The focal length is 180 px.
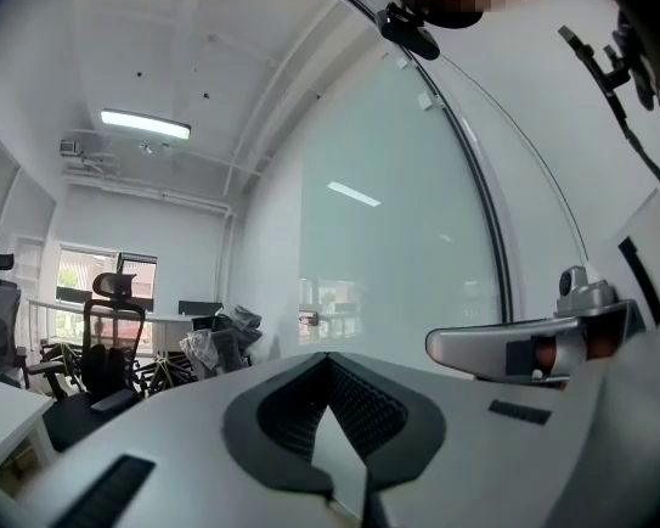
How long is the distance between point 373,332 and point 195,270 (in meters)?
3.451

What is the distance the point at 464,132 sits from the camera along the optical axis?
41.0 cm

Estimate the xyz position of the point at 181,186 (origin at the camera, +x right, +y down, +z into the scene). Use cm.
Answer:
(-278.8, -147.0, 274.2)

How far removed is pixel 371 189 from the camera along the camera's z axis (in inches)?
27.13

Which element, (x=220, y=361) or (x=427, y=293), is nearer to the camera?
(x=427, y=293)

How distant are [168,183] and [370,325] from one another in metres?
4.086

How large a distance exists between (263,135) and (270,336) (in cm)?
258.1

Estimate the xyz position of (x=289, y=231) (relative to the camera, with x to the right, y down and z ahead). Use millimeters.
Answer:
(-413, -333, 1845)

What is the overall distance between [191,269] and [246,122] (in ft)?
8.611

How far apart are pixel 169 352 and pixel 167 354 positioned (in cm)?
6.5

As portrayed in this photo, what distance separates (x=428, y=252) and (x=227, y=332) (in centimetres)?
189.3

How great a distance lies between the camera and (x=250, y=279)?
101.02 inches

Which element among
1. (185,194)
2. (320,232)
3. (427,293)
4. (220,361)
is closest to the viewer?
(427,293)

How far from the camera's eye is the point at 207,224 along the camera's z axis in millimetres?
3113

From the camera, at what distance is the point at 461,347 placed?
0.098 meters

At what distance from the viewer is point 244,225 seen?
335.3 cm

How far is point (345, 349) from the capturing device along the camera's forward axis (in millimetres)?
710

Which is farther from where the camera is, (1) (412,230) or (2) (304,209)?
(2) (304,209)

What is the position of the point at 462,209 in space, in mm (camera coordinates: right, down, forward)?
(357, -146, 423)

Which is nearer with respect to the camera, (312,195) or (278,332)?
(312,195)

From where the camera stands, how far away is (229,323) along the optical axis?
1649mm

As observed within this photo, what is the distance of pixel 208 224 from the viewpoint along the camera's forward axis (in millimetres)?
3126

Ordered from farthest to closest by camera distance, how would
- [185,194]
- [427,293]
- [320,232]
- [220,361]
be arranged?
[185,194]
[220,361]
[320,232]
[427,293]
